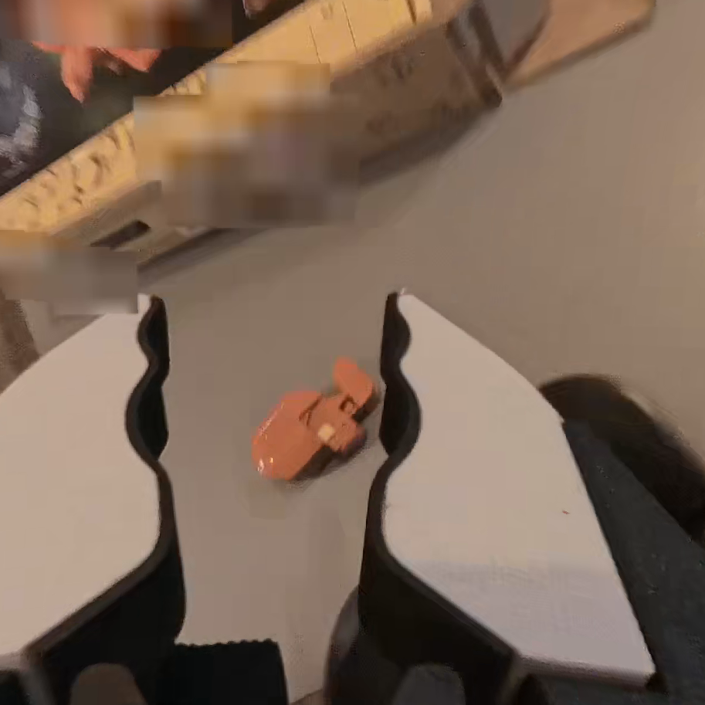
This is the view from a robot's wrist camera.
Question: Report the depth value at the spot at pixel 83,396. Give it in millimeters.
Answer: The depth is 91mm.

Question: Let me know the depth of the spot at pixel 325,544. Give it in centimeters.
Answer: 31.4cm from the camera.

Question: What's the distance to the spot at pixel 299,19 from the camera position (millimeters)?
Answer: I'd estimate 263mm.

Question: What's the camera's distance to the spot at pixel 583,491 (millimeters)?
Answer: Close to 85mm.

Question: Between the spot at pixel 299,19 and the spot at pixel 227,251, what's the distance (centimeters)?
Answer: The distance is about 13.7cm.

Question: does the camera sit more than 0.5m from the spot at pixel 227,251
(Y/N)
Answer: N

